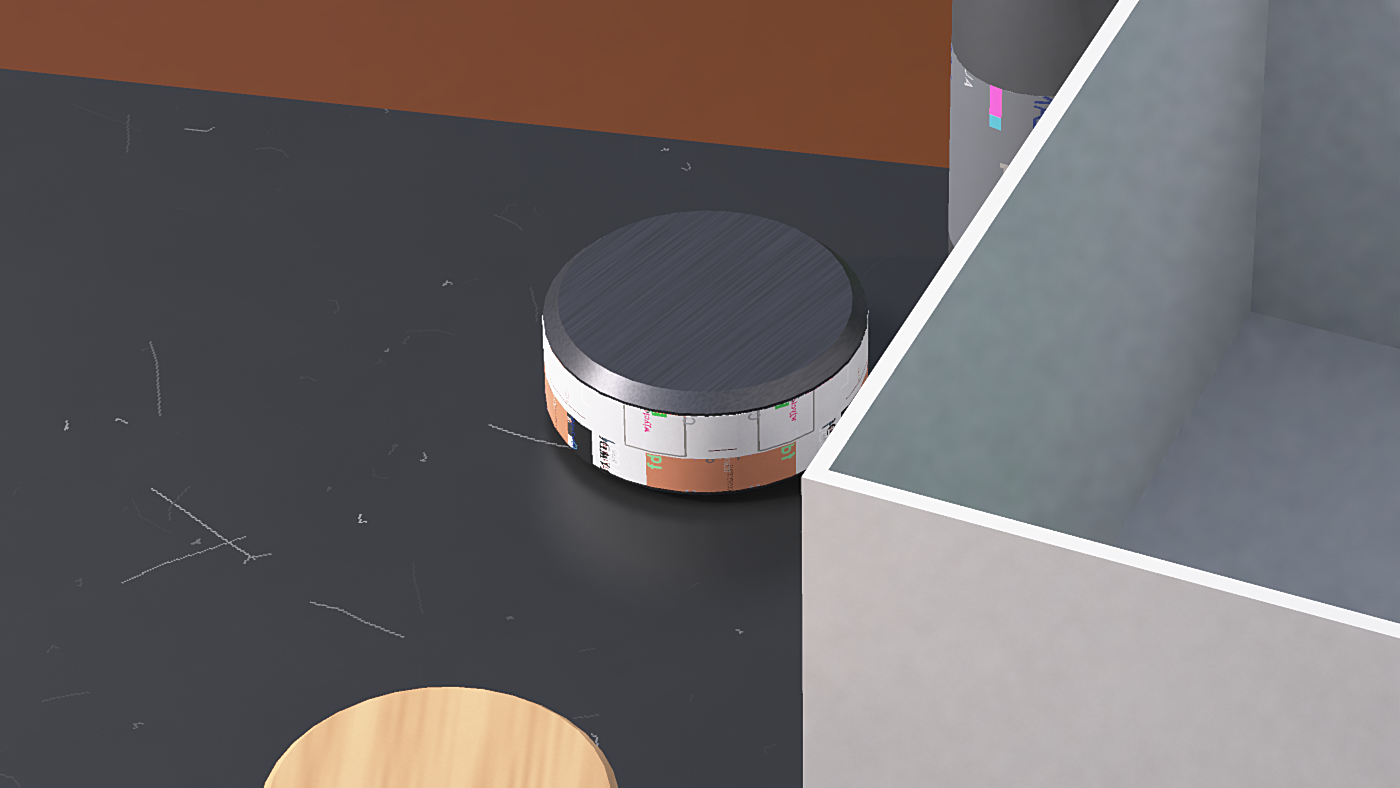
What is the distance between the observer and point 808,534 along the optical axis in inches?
47.81

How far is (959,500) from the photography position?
1.305 m

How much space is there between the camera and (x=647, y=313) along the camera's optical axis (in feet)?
4.820

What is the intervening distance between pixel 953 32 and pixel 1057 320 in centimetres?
16.0

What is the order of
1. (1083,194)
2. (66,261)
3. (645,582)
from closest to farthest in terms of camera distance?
1. (1083,194)
2. (645,582)
3. (66,261)

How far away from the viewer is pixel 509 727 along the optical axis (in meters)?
1.251

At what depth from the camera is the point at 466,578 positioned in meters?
1.442

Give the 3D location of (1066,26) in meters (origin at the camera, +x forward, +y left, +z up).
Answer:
(1.460, -0.095, 0.095)

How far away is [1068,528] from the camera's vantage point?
4.593ft

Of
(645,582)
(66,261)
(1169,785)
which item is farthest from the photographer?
(66,261)

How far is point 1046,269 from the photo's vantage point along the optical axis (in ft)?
4.346

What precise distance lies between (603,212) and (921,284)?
93mm

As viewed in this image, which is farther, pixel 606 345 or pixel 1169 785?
pixel 606 345

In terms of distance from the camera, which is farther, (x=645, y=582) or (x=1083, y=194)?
(x=645, y=582)

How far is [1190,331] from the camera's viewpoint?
1464 mm

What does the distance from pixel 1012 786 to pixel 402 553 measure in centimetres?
26.4

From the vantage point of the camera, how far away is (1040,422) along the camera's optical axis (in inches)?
53.24

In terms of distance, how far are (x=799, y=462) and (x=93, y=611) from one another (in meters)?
0.186

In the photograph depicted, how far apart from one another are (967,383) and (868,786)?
0.099 metres

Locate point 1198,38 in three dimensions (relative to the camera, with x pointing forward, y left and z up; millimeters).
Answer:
(1400, -124, 88)

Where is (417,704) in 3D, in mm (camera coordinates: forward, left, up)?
(1258, 63, -69)

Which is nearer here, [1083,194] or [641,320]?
[1083,194]

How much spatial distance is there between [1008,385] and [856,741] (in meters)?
0.114
